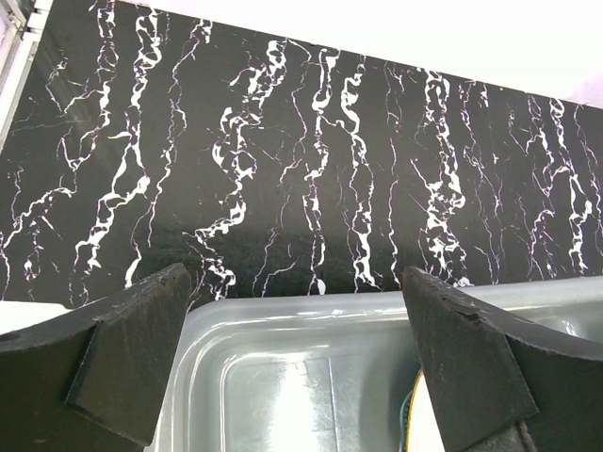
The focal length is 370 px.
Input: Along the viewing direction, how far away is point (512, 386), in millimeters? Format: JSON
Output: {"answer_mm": 76}
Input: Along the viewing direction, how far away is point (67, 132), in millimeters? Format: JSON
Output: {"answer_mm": 394}
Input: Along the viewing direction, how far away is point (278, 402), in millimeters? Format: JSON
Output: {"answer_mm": 359}
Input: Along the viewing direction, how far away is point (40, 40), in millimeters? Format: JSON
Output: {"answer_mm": 418}
